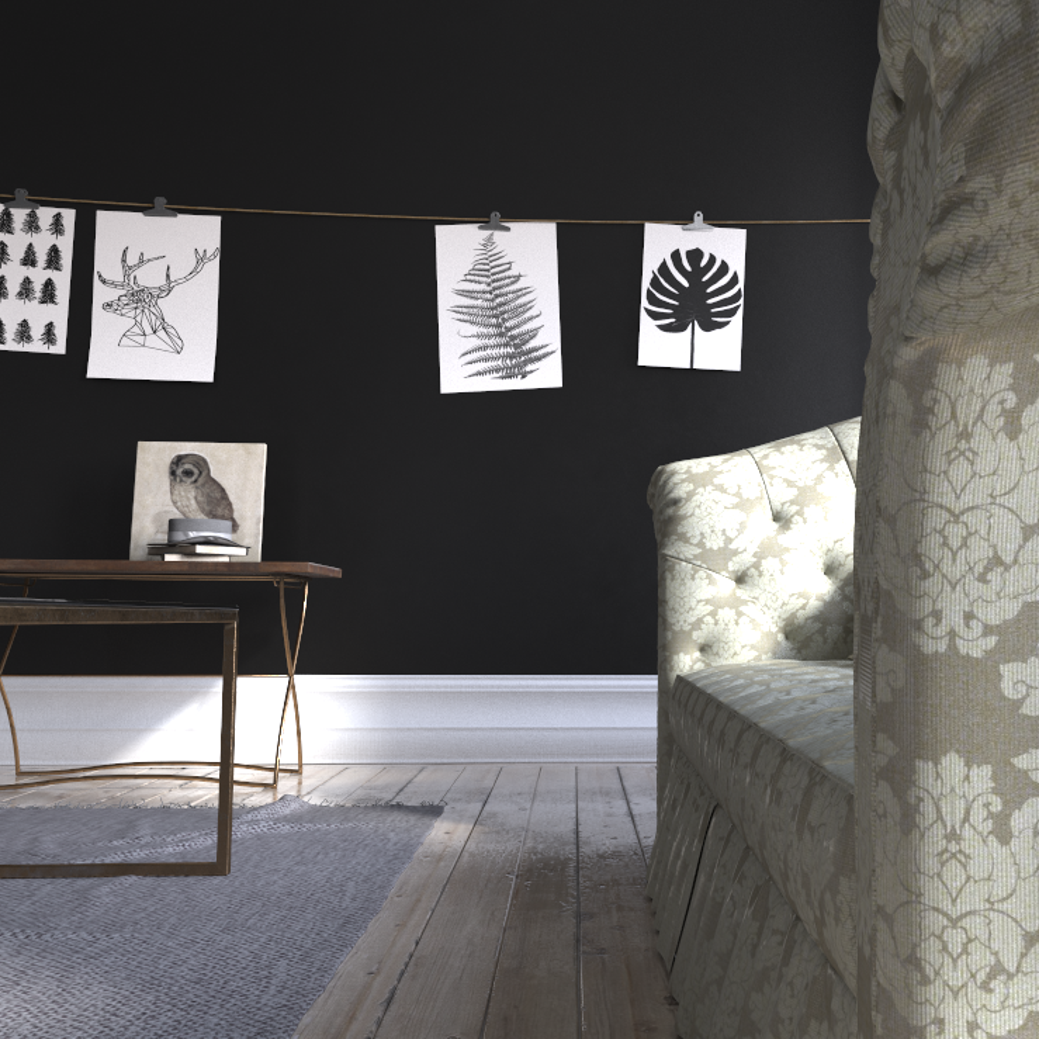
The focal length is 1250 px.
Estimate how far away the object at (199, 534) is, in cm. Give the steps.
Edge pixels: (163, 543), (243, 546)
Real size: about 26.5 cm
Size in pixels = sqrt((243 - 163)^2 + (546 - 543)^2) = 80 px
Distance = focal length * real size / size in pixels = 1250 * 26.5 / 80 = 414.1 cm
